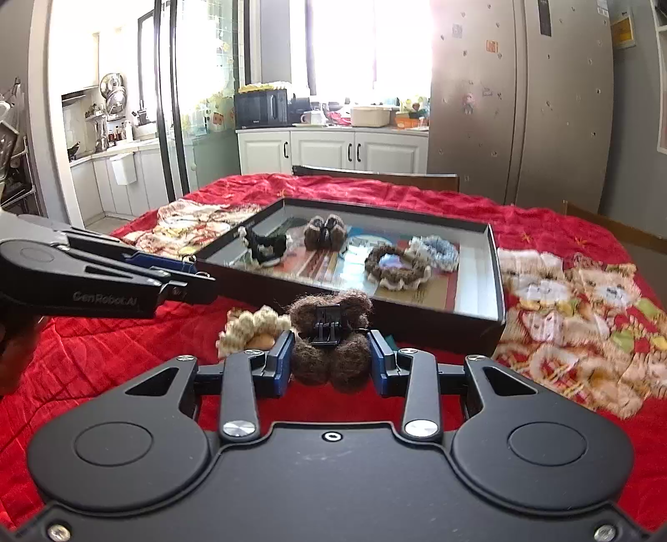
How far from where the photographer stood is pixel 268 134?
6.557 feet

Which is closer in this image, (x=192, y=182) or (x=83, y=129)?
(x=192, y=182)

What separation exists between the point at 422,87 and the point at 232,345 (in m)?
2.194

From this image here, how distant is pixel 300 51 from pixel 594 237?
2.384m

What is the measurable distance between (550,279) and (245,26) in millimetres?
2684

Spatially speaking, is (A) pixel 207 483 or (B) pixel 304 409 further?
(B) pixel 304 409

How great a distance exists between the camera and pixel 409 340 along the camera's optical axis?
0.841 feet

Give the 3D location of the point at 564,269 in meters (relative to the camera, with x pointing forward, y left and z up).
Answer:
(0.347, -0.328, -0.010)

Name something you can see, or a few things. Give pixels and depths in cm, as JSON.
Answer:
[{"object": "cream crocheted scrunchie", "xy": [250, 329], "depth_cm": 21.8}, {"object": "black plastic clasp", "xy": [332, 342], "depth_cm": 13.3}, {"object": "red quilted cloth", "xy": [125, 359], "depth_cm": 23.6}]

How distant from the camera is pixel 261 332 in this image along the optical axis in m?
0.222

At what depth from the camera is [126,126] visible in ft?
9.451

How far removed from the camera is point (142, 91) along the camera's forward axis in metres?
2.779

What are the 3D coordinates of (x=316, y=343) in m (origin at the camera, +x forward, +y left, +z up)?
(0.133, 0.007, -0.035)

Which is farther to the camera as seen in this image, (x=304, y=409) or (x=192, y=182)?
(x=192, y=182)

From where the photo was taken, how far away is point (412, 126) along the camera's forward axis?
1761 mm

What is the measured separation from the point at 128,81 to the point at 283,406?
4.316m

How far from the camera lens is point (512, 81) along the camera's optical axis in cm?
101.9

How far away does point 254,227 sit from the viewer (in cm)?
43.5
